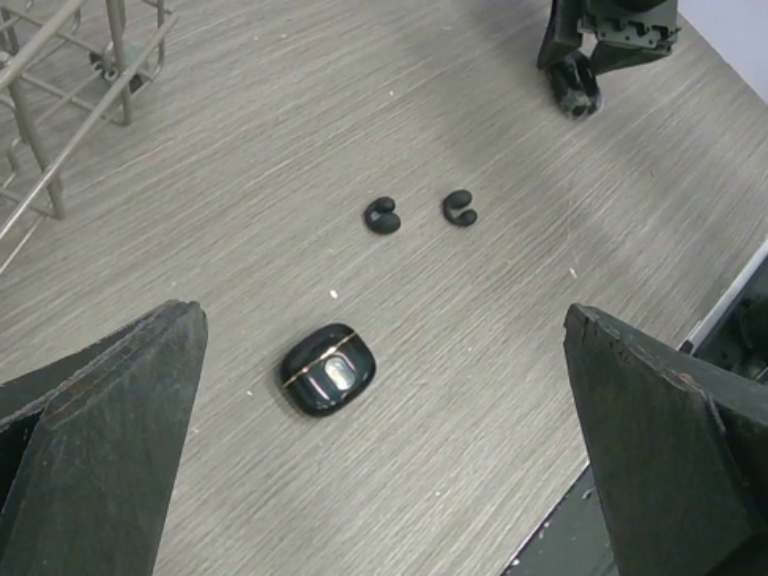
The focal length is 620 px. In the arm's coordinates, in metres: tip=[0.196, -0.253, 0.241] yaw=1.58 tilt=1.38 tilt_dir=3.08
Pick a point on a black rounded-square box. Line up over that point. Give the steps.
Black rounded-square box: at (327, 370)
Going straight down, the gripper lands at: (256, 460)
Offset right in the picture ≈ 0.031 m
Offset up in the picture ≈ 0.046 m
Picture right, in the arm's axes = (cos(yaw), sin(yaw)) = (cos(1.58), sin(1.58)) = (-0.009, 1.000)
Picture up, in the arm's axes = (-sin(yaw), cos(yaw)) = (-1.000, -0.009)
Move = offset right × picture right + offset up × picture up = 0.031 × (-0.009, 1.000) + 0.046 × (-1.000, -0.009) = (-0.046, 0.031) m
Target = tip + move = (0.196, -0.253) + (-0.046, 0.031) = (0.150, -0.222) m
Length of the move = √((-0.046)² + 0.031²) = 0.055 m
Lined up already (within 0.02 m)? 0.055 ≥ 0.02, so no
